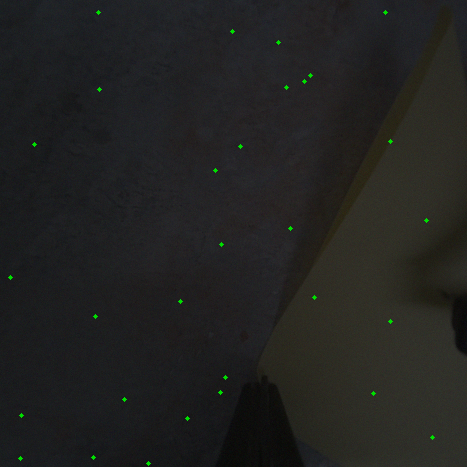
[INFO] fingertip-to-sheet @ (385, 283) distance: 0.057 metres
